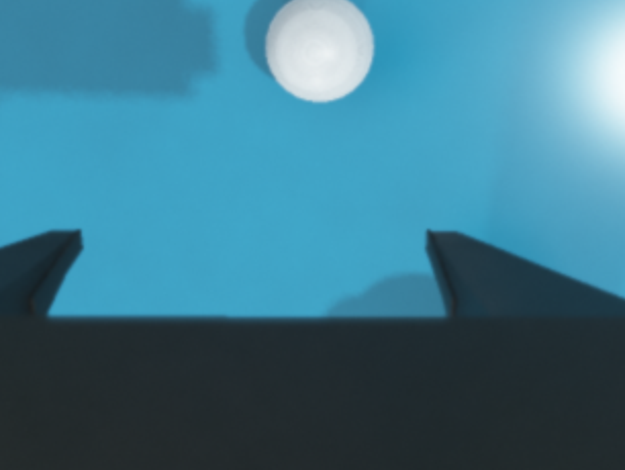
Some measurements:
For this image, determine the depth of the ball at (319,48).
Answer: Approximately 0.239 m.
For this image, determine the depth of the surface at (109,299).
Answer: Approximately 0.322 m.
For this image, determine the depth of the surface at (587,229).
Answer: Approximately 0.286 m.
left/right + up/down from the gripper's centerline to the ball at (319,48)
Answer: I'd say 0.014 m to the right and 0.010 m up.
left or right of the jaws: the surface at (109,299)
Answer: Going by the photo, left.
how about the surface at (109,299), up or down from the gripper's centerline in the gripper cam?
Answer: The answer is down.
